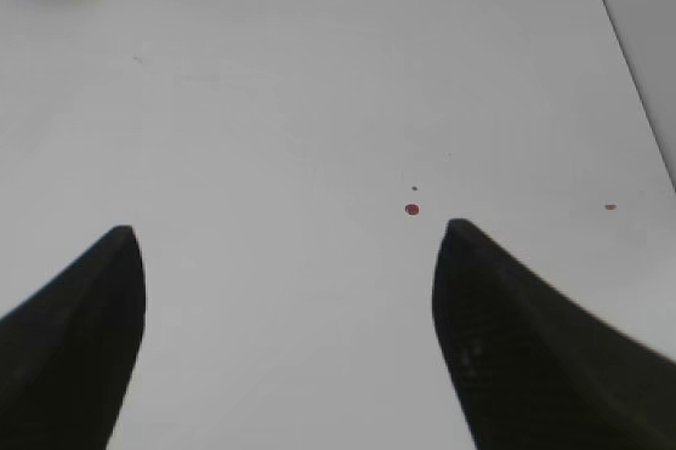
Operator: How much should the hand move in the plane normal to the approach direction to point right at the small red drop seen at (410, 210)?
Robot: Go 8.2cm right and 12.9cm down.
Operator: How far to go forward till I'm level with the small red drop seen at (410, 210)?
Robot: Roughly 24.4cm.
